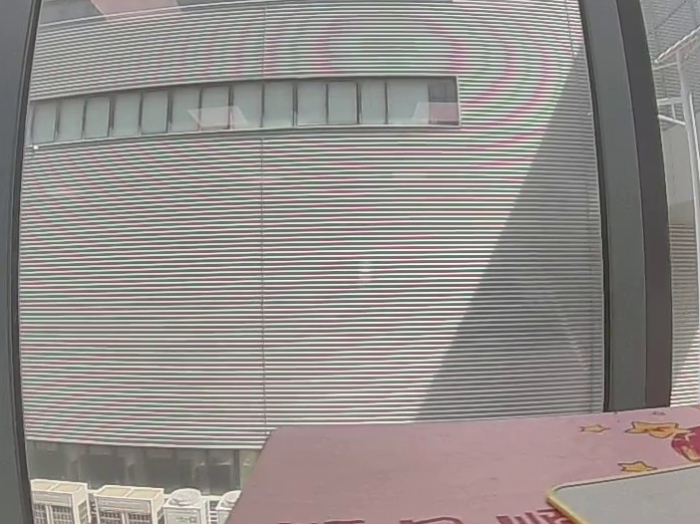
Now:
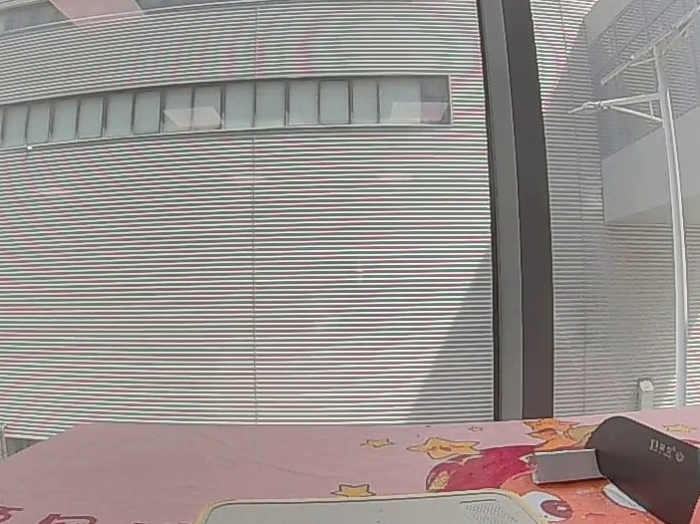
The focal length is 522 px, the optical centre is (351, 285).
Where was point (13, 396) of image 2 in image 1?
[115, 400]
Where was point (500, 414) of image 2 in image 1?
[611, 403]
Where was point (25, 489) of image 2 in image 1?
[327, 500]
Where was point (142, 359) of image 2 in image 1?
[263, 358]
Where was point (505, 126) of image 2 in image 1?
[621, 132]
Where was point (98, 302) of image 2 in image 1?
[214, 300]
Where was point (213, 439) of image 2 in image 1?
[435, 434]
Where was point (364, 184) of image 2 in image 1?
[486, 184]
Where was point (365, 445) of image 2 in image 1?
[584, 430]
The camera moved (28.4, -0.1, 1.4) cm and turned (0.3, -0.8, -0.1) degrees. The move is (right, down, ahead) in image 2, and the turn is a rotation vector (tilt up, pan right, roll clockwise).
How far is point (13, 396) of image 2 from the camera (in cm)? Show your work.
In image 1: (115, 400)
Lens distortion: too large to triangulate
Estimated depth ~ 108.7 cm
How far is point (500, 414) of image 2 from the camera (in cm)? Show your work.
In image 1: (611, 403)
Lens distortion: too large to triangulate
Estimated depth ~ 106.5 cm
